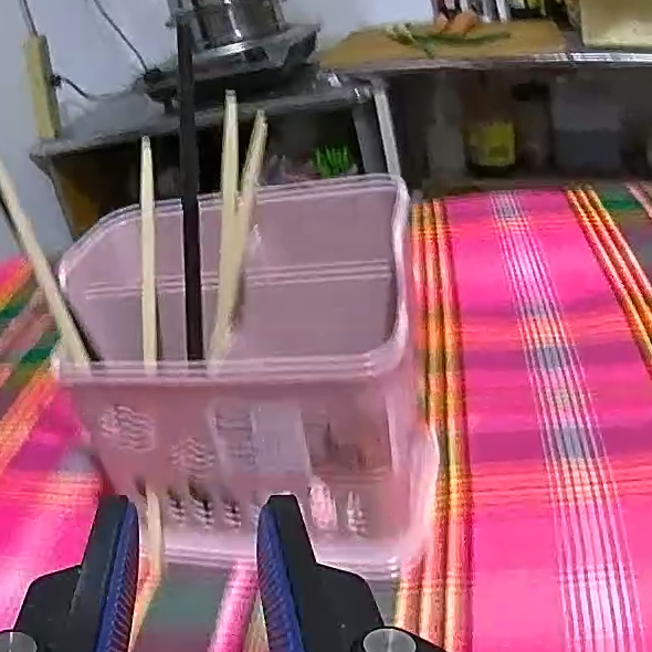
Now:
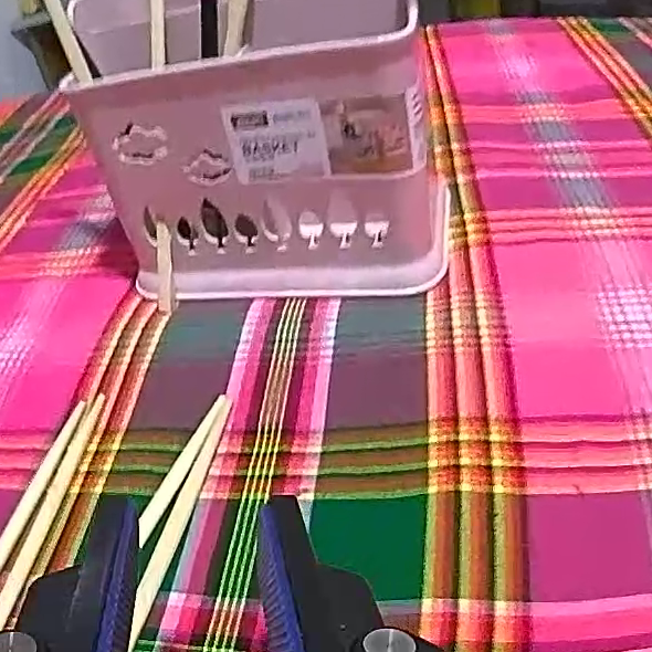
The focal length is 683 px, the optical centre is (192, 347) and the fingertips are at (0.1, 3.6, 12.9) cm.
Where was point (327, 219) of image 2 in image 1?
[308, 503]
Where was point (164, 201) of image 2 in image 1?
[153, 477]
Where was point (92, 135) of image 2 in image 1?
[84, 415]
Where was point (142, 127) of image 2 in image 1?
[129, 412]
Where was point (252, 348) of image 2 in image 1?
[231, 624]
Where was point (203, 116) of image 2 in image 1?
[189, 412]
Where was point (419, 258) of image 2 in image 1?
[398, 535]
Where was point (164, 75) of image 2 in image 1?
[150, 381]
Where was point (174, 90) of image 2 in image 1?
[160, 390]
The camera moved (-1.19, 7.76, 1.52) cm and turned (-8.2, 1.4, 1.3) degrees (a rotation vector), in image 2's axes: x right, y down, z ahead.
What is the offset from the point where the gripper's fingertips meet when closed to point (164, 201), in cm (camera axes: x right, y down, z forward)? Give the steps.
In image 1: (153, 477)
Lens distortion: small
With the camera's turn undone = (153, 477) rotated by (8.2, -1.4, -1.3) degrees = (139, 379)
Parallax in y = 379 − 201 = 178 px
Pixels from centre = 379 − 347 = 32 px
Depth = (focal length × move down − pixels from centre × move ahead) ÷ parallax = (683 × 7.76 − 32 × 1.52) ÷ 178 = (5300.08 − 48.64) ÷ 178 = 5251.44 ÷ 178 = 29.5 cm
Right of the camera = (x − centre x) × depth ÷ focal length = (164 − 192) × 29.5 ÷ 683 = -1.2 cm
Down from the camera = (y − centre y) × depth ÷ focal length = (201 − 347) × 29.5 ÷ 683 = -6.3 cm
Offset = (right, down, depth) − fingertips = (-1.2, -6.3, 29.5) − (0.1, 3.6, 12.9) = (-1.3, -9.9, 16.6) cm
Between the fingers? no
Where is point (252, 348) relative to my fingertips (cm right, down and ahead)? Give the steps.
In image 1: (231, 624)
Lens distortion: too large to triangulate
Estimated depth ≈ 27.3 cm
Right of the camera = (x − centre x) × depth ÷ focal length = (252 − 192) × 27.3 ÷ 683 = 2.4 cm
Down from the camera = (y − centre y) × depth ÷ focal length = (348 − 347) × 27.3 ÷ 683 = 0.0 cm
Offset = (right, down, depth) − fingertips = (2.4, 0.0, 27.3) − (0.1, 3.6, 12.9) = (2.3, -3.6, 14.4) cm
Between the fingers? no
